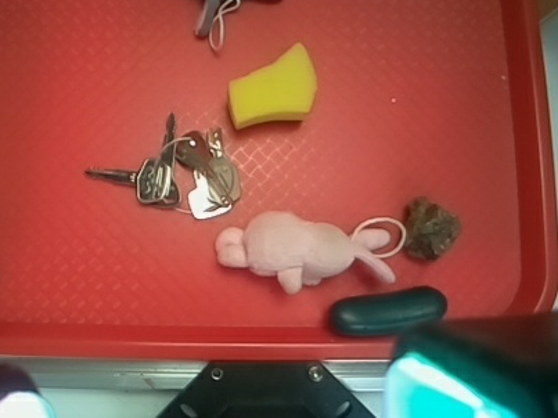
What depth does the camera see pixel [175, 176] at? Answer: 29.4 cm
In this photo, does pixel [374, 342] lie less than 46 cm from the point the shot was taken from? Answer: yes
Between pixel [384, 10] and pixel [342, 332], what's the distance? Answer: 22.1 cm
